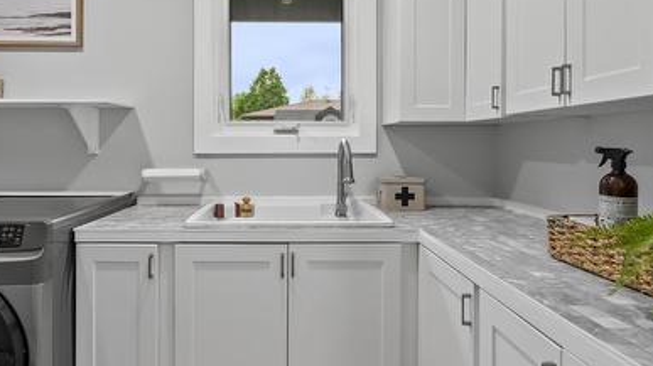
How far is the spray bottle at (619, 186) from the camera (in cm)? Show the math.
Opposite edges: (615, 147), (618, 223)
Actual size ≈ 18.9 cm
Size in the image = √((618 − 615)² + (223 − 147)²) = 76 px
Focal length ≈ 510 px
Depth = focal length × actual size ÷ size in the image = 510 × 18.9 ÷ 76 = 126.8 cm
